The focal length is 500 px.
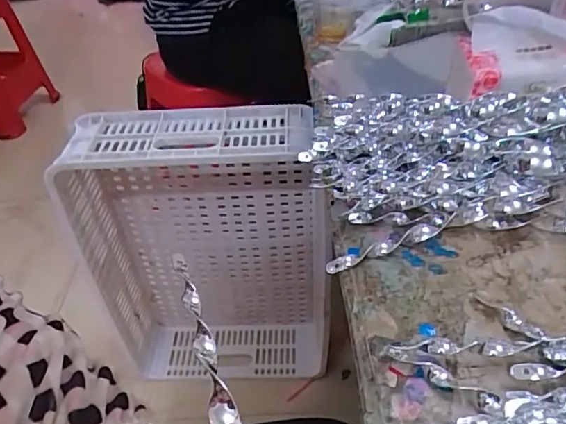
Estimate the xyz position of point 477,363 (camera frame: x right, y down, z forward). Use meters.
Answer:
(0.135, 0.105, 0.341)

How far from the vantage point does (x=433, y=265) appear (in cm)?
42.3

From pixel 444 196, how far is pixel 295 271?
2.195 ft

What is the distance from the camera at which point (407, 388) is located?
330mm

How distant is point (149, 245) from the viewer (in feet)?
3.373

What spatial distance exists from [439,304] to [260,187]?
1.894 feet

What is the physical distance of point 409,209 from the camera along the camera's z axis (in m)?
0.453

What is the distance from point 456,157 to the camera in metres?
0.475

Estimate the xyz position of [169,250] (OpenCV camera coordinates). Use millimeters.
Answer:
(-238, 80, 1038)

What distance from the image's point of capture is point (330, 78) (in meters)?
0.864

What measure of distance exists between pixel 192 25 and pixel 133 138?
1.843ft

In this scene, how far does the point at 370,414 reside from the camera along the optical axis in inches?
12.57

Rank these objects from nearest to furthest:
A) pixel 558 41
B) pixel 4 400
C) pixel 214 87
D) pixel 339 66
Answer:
1. pixel 4 400
2. pixel 558 41
3. pixel 339 66
4. pixel 214 87

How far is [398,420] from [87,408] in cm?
19.0

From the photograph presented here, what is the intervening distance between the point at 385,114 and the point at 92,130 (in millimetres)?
510

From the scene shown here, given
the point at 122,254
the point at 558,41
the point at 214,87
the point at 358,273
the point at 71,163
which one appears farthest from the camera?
the point at 214,87

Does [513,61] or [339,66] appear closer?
[513,61]

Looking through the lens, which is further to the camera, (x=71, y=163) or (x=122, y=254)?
(x=122, y=254)

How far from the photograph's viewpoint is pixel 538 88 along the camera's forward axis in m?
0.539

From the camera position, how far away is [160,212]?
0.973 metres

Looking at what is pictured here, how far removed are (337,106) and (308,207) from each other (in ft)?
1.332

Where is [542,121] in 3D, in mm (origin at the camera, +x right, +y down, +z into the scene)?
(239, -83, 464)

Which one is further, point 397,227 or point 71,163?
point 71,163
